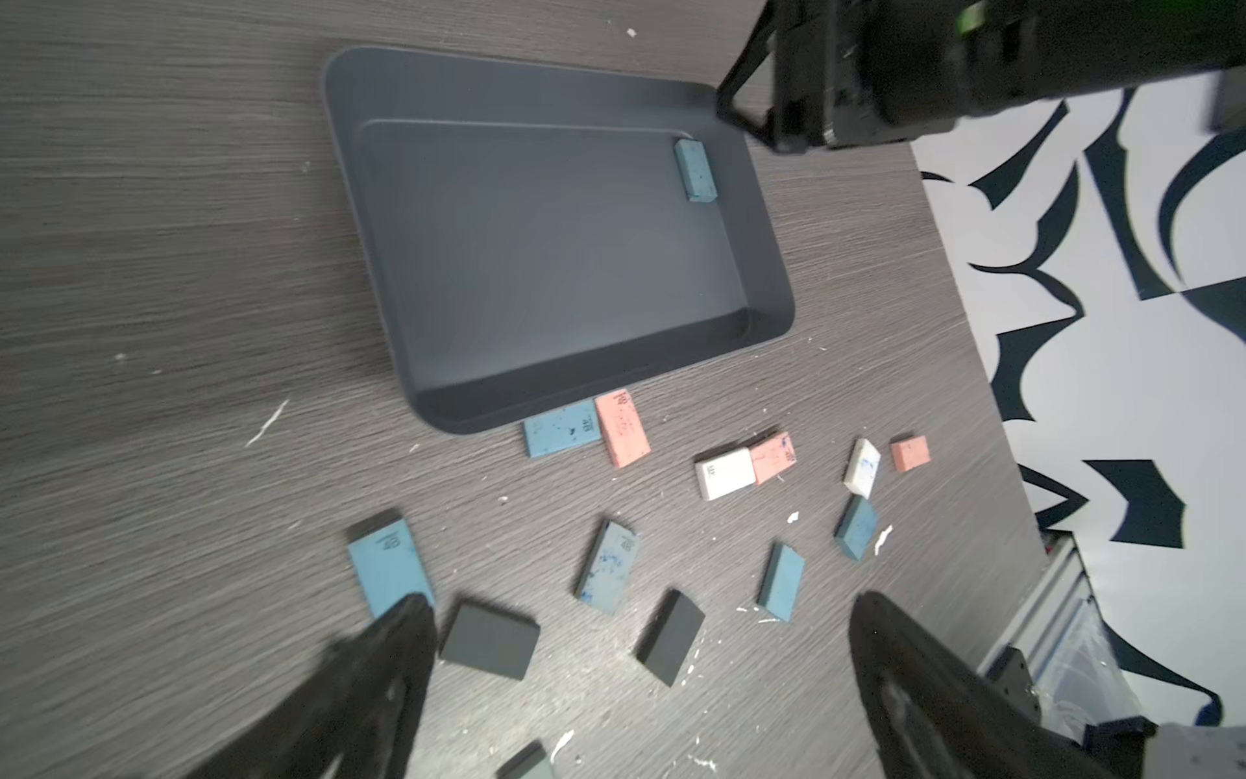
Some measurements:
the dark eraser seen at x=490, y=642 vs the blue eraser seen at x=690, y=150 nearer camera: dark eraser
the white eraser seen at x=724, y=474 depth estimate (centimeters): 31.2
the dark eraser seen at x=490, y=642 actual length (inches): 1.7
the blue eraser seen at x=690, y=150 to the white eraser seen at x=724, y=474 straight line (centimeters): 23.8
